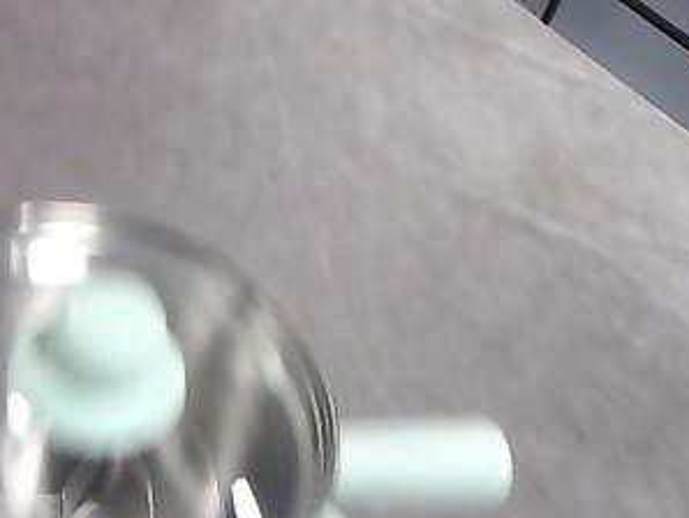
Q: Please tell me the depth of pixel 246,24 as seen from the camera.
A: I'd estimate 75.8 centimeters.
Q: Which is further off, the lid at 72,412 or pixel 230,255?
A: I'd go with pixel 230,255.
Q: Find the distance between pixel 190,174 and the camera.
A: It's about 63.4 centimeters away.
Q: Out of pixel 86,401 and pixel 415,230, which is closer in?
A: Pixel 86,401, I think.
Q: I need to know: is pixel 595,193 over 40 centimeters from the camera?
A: Yes
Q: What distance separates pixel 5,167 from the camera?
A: Roughly 59.0 centimeters from the viewpoint.
